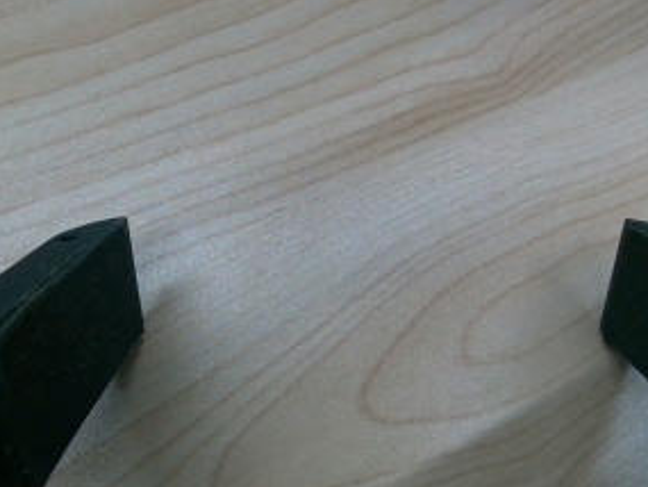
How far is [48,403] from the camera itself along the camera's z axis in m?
0.06

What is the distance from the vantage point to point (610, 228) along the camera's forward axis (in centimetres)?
10.5

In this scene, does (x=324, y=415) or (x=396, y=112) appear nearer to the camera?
(x=324, y=415)

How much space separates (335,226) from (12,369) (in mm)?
65

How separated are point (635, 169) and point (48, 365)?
0.12 meters

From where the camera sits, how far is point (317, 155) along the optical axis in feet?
0.37

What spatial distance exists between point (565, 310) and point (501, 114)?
4.8cm

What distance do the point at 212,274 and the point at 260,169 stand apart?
0.03 metres

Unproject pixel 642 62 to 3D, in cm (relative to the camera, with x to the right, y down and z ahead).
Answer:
(8.1, -4.6, 12.3)

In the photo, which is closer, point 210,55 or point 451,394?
point 451,394

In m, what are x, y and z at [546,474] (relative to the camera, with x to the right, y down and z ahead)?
(0.039, 0.041, 0.086)

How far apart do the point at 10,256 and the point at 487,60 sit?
0.12 metres

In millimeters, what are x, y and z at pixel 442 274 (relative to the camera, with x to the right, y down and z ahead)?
(24, 6, 101)

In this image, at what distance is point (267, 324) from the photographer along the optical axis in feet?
0.32

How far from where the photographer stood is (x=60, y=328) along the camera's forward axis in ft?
0.21

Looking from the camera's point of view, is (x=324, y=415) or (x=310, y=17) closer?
(x=324, y=415)

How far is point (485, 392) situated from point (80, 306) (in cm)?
7.1

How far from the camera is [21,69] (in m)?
0.12

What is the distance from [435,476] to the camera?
0.09 m

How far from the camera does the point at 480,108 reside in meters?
0.12

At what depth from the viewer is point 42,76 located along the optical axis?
122 millimetres
